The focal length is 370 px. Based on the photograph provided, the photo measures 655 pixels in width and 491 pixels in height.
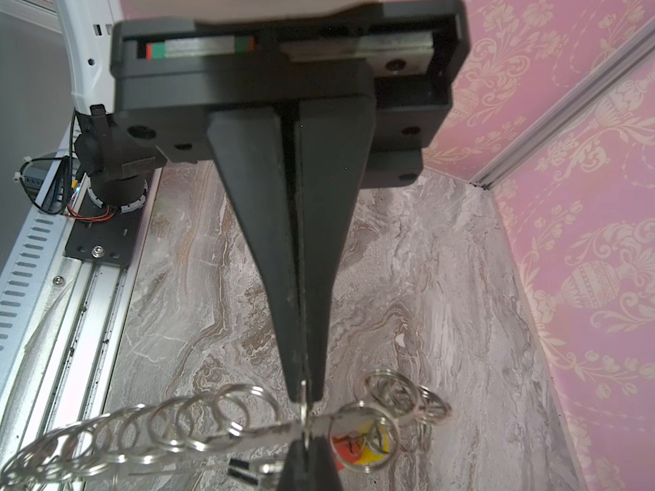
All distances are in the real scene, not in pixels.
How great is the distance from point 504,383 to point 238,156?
669mm

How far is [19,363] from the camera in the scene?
1.142 ft

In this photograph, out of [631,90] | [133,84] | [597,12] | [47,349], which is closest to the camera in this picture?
[133,84]

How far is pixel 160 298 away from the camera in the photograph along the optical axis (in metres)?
0.440

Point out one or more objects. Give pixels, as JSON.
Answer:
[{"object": "bunched rings", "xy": [404, 395]}]

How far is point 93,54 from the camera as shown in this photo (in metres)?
0.326

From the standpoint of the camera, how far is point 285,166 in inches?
3.93

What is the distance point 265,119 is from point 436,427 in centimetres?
54.4

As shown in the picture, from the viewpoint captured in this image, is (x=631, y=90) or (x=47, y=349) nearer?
(x=47, y=349)

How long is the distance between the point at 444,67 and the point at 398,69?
1.4 cm

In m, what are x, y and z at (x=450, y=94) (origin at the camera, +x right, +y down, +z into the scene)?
(0.038, -0.044, 0.118)

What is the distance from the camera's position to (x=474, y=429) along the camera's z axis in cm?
56.2

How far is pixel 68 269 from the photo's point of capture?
0.408 meters

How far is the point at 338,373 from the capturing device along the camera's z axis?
50.4 centimetres

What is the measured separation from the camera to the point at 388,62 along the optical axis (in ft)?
0.360

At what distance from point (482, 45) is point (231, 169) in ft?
2.401

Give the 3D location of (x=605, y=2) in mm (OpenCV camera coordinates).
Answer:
(456, -375, 636)

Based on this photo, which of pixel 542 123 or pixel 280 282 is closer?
pixel 280 282
